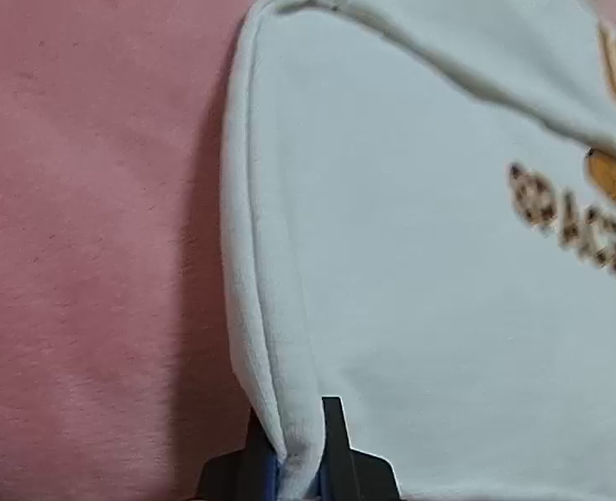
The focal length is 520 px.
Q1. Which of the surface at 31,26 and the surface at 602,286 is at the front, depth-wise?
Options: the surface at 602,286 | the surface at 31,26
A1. the surface at 31,26

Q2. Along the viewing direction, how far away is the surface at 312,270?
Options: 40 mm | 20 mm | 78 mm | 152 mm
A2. 152 mm

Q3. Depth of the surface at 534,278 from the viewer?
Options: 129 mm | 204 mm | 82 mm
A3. 204 mm

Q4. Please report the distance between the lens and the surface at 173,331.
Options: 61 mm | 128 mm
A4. 128 mm

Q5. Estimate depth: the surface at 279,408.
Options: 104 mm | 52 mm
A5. 104 mm

